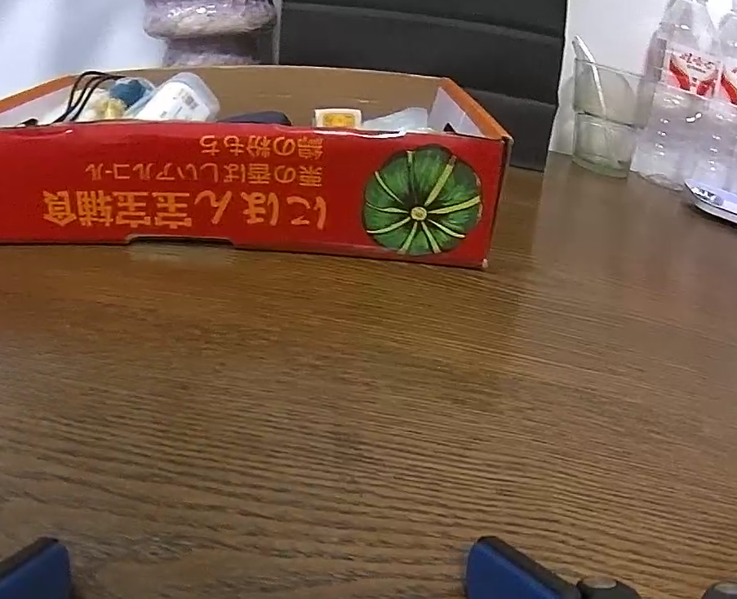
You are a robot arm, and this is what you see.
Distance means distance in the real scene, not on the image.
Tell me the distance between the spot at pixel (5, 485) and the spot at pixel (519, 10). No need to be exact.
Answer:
~20 inches
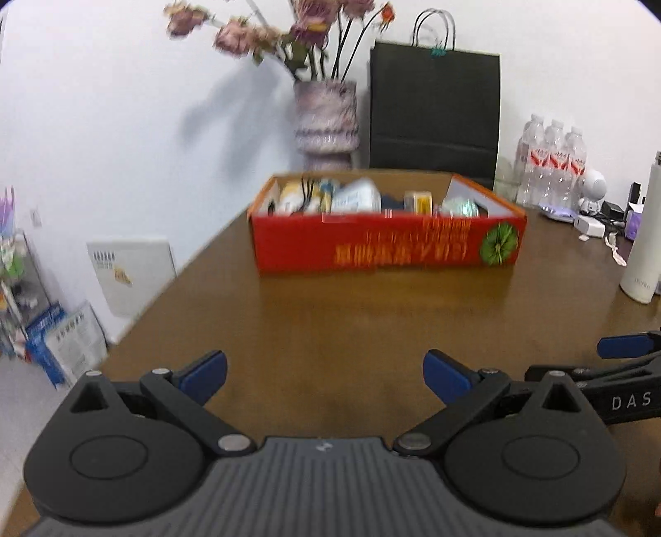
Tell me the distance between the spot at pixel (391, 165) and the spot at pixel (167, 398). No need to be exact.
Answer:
~22 inches
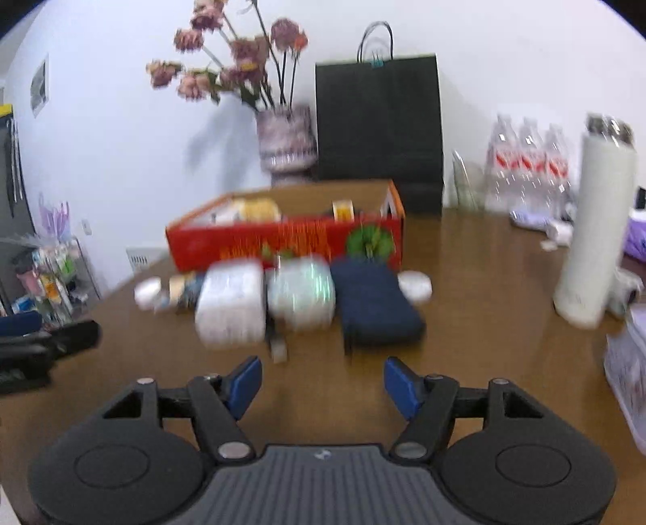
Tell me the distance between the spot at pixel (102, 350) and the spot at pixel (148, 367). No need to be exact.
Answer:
~3 inches
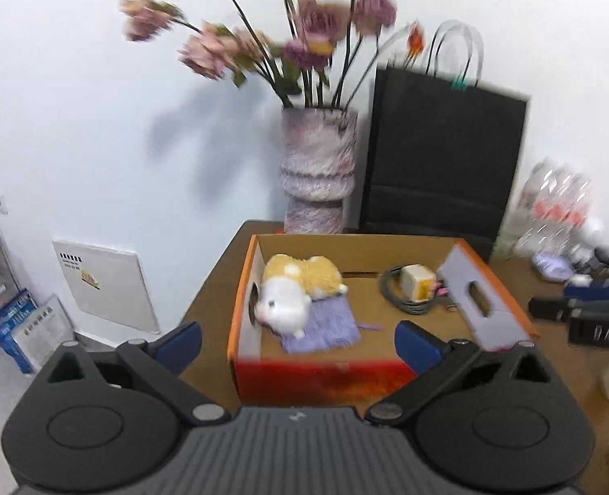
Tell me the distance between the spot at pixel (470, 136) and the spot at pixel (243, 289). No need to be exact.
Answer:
~16 inches
